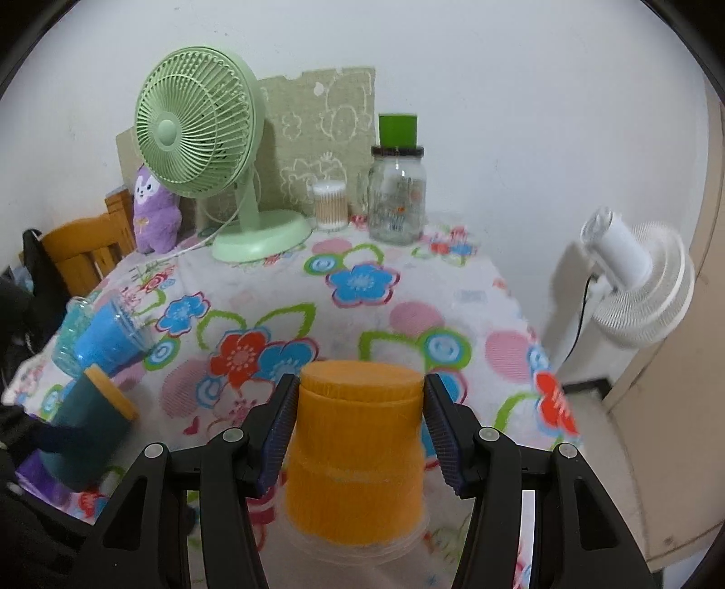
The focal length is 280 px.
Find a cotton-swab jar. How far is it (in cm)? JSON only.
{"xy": [331, 195], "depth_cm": 41.1}
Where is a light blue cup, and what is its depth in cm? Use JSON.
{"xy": [124, 342], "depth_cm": 20.1}
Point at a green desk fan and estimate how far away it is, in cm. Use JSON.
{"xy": [200, 107], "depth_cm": 20.3}
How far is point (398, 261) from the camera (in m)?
0.358
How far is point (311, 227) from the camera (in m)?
0.462
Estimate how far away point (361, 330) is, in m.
0.258
